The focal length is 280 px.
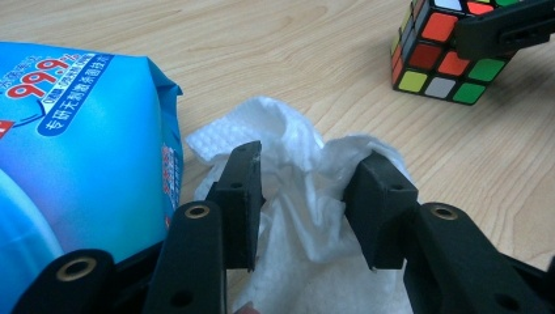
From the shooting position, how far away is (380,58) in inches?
8.62

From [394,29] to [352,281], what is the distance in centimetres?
23.3

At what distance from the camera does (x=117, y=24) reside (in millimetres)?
220

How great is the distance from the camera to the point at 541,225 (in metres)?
0.140

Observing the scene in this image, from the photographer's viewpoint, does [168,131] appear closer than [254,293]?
No

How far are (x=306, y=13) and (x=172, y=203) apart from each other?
21.5 cm

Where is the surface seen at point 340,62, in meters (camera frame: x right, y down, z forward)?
(0.048, -0.071, 0.212)

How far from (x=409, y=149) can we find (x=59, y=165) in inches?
6.34

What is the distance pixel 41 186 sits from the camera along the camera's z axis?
0.063 m

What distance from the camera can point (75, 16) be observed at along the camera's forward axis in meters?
0.222

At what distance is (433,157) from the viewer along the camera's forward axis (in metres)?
0.162

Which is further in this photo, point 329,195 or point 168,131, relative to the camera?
point 168,131

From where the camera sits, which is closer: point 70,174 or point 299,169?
point 70,174

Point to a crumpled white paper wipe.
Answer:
(303, 190)

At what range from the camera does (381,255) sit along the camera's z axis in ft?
0.252

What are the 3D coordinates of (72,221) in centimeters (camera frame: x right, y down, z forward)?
(-4.6, 1.5, 6.4)

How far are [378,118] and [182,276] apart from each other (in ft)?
0.517

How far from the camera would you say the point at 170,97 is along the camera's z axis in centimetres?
13.8
